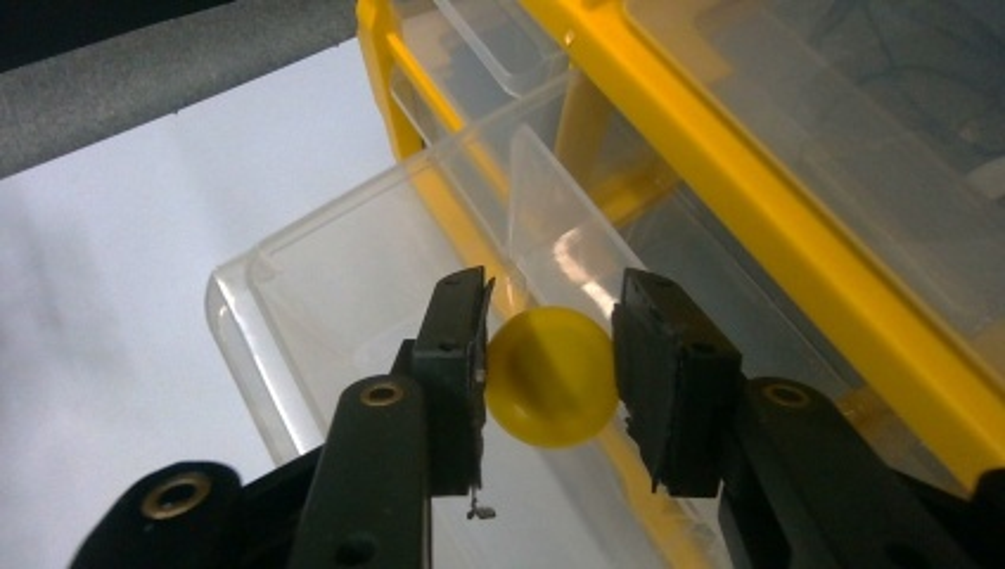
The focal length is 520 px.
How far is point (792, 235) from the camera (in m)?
0.09
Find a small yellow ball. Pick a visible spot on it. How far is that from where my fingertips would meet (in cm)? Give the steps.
Where the fingertips would meet: pixel (542, 323), depth ~ 11.2 cm
Small yellow ball: pixel (551, 378), depth ~ 8.5 cm
Forward = object depth - fingertip depth = 8.5 - 11.2 = -2.7 cm
Right of the fingertips ~ -0.1 cm
Down from the fingertips ~ 0.7 cm
Straight-line distance = sqrt(forward**2 + right**2 + down**2) = sqrt((-2.7)**2 + (-0.1)**2 + 0.7**2) = 2.8 cm
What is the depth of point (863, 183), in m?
0.08
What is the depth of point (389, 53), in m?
0.24
